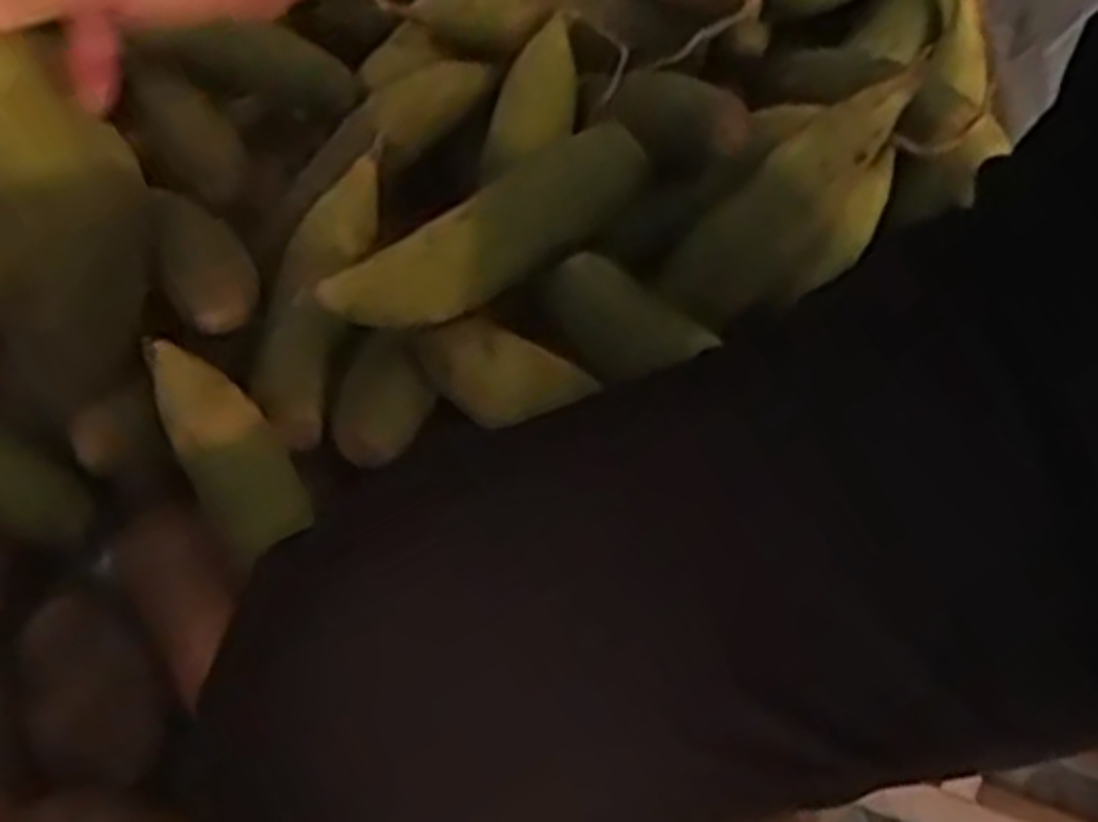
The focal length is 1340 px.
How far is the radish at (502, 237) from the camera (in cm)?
77.1
